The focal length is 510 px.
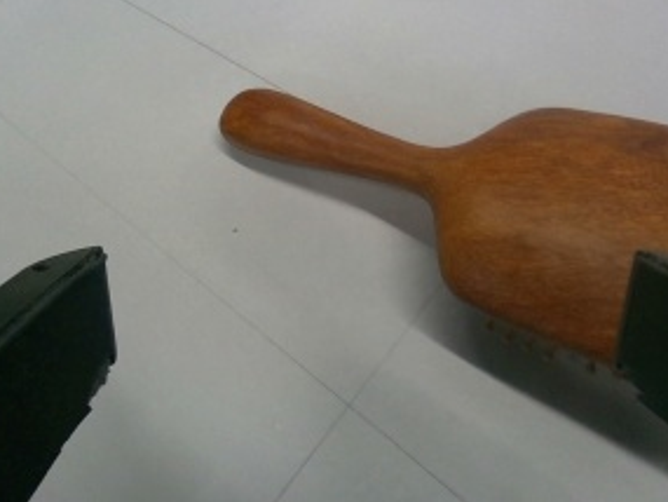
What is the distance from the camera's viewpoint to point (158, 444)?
18.1cm

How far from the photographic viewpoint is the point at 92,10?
0.276 metres

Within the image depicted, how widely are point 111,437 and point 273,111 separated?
0.139 metres

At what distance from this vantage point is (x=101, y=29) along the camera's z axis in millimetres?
269

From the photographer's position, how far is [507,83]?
0.225 meters

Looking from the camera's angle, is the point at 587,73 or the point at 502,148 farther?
the point at 587,73

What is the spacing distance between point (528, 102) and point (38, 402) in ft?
0.700

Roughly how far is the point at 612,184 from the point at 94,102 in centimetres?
23.1

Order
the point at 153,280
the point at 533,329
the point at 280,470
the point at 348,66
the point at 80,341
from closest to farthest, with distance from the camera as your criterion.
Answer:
the point at 80,341 → the point at 533,329 → the point at 280,470 → the point at 153,280 → the point at 348,66

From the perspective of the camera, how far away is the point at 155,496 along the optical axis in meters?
0.174

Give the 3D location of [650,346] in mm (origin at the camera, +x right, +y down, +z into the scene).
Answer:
(52, 16, 86)

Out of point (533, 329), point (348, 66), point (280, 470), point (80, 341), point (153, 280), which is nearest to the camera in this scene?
point (80, 341)

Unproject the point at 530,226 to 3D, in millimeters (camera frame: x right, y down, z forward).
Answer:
(58, -7, 152)

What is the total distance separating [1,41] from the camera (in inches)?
10.84

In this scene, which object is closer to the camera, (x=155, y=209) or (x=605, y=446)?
(x=605, y=446)

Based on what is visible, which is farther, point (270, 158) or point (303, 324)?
point (270, 158)

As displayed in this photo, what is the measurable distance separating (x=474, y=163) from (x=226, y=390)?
4.65 inches

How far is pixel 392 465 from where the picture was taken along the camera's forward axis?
0.170 m

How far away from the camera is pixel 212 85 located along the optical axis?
244 millimetres

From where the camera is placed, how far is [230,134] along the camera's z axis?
214mm

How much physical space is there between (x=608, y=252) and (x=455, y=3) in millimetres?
160

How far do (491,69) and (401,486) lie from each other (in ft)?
0.579

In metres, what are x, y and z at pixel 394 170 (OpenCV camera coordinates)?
(0.022, -0.029, 0.185)
